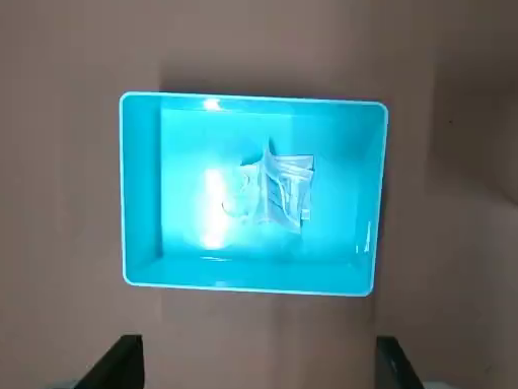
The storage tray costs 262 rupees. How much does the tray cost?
262 rupees
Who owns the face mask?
Can't tell from the photo
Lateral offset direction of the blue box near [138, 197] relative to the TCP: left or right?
Left, I think.
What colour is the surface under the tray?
Brown
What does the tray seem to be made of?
Shiny plastic
